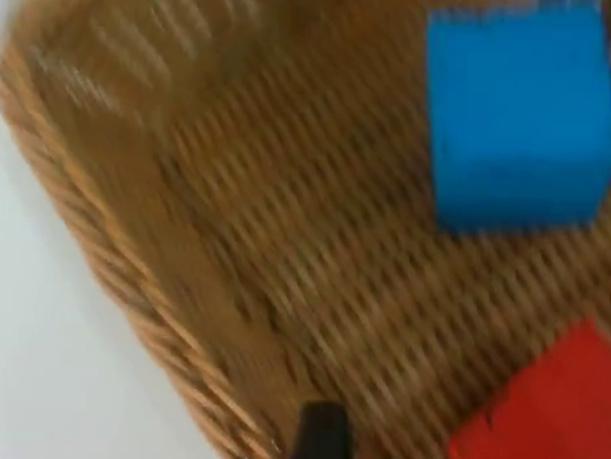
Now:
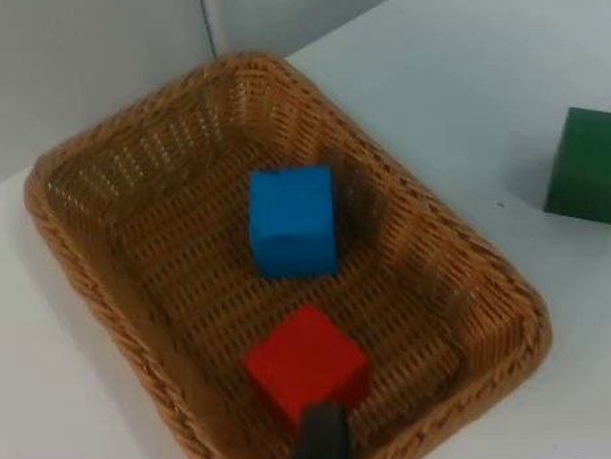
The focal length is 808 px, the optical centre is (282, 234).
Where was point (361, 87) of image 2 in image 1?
out of view
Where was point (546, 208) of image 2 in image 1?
out of view
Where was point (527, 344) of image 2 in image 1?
out of view
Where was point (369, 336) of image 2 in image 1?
out of view
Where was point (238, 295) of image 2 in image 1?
[397, 264]
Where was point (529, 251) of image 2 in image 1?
out of view
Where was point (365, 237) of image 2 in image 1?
out of view
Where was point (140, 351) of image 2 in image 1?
[231, 424]
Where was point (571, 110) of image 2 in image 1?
out of view
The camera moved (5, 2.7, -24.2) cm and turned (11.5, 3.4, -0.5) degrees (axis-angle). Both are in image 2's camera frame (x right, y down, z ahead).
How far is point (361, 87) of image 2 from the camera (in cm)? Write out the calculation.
Same point in image 1: out of view, so can't triangulate
Depth by eye ~ 61.6 cm
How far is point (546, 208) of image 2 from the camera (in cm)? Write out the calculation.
Same point in image 1: out of view, so can't triangulate
Depth by eye ~ 53.0 cm
